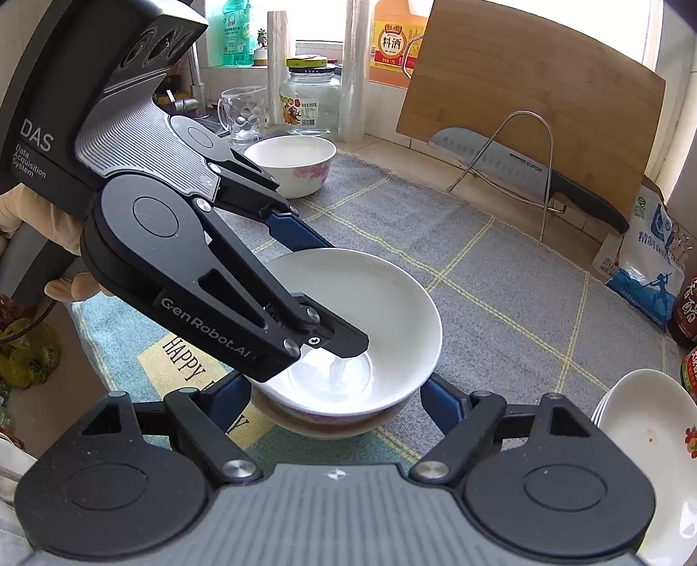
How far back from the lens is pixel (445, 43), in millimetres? Maybe 357 millimetres.
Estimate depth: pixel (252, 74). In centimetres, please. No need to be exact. Close to 66 centimetres.
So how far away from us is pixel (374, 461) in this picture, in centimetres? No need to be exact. Approximately 18 centimetres.
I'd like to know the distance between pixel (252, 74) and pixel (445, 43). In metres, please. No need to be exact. Best guess: 0.51 metres.
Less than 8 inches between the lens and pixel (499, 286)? No.
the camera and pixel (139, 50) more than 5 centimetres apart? Yes.
